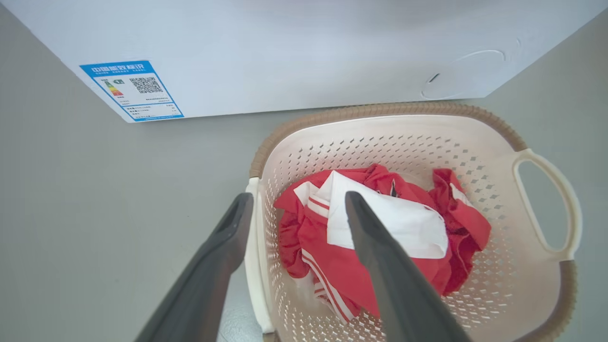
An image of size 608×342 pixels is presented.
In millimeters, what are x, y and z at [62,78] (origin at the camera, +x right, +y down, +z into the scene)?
(-382, -162, 356)

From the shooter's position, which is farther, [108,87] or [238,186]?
[238,186]

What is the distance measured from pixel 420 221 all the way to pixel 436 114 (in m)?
0.121

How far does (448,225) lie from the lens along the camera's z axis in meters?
0.296

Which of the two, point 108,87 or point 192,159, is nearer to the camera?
point 108,87

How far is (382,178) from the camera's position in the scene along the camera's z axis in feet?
1.018

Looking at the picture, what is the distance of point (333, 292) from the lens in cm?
26.1

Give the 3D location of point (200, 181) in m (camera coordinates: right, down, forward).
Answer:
(-0.149, 0.002, 0.342)

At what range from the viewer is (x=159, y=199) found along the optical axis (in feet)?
1.078

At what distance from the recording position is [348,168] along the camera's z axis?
327 millimetres

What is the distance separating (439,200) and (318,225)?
182 mm

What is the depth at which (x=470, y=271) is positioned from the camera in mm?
302

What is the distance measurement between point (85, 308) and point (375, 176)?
406 millimetres

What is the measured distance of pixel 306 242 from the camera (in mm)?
268

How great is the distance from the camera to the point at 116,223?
31.1 cm

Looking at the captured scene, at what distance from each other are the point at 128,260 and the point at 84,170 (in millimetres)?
148

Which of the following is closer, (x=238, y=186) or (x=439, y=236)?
(x=439, y=236)

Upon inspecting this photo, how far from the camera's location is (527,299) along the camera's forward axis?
9.08 inches

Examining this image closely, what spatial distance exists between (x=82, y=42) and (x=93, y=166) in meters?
0.198

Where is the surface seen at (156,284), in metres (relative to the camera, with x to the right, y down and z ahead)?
(-0.187, 0.134, 0.295)

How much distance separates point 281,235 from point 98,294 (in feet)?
0.807
